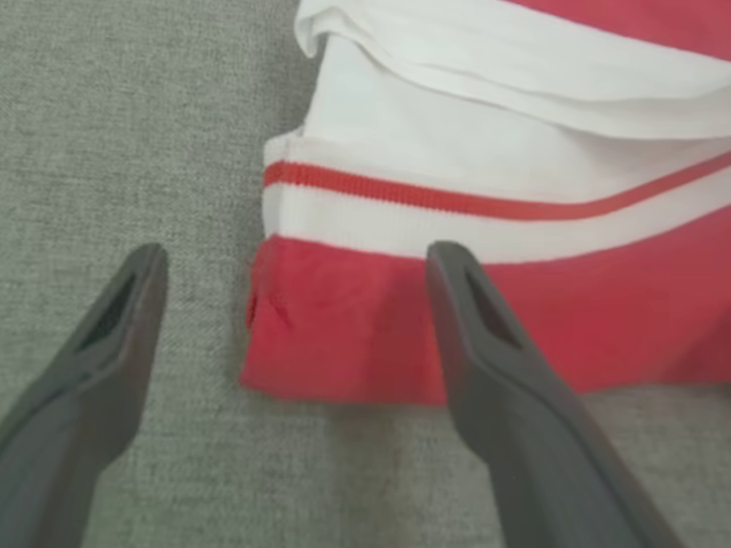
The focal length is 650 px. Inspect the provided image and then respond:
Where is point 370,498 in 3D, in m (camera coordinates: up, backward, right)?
(-0.041, -0.122, 0.001)

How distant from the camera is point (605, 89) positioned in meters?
0.156

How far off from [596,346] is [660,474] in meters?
0.030

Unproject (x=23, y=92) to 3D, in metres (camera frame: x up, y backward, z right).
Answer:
(0.044, -0.147, -0.083)

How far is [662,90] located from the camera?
15.4 centimetres

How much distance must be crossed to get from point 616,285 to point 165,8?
0.144m

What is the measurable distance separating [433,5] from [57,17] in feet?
0.334

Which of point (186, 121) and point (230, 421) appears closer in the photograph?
point (230, 421)

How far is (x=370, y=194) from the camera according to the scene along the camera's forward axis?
119 mm

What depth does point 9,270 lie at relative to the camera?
0.398ft

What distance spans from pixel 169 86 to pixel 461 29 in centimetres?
7.5

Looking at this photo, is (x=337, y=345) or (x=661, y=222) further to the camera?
(x=661, y=222)

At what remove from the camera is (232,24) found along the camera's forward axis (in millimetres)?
187

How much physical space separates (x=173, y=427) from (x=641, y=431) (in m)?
0.101

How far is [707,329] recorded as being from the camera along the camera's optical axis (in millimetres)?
149

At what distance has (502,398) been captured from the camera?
82 millimetres

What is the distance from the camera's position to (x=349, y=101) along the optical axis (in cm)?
13.1

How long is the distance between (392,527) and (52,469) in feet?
0.227

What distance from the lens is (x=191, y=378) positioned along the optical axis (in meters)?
0.122

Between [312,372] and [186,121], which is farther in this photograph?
[186,121]

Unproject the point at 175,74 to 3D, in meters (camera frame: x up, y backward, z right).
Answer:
(0.053, -0.166, -0.050)
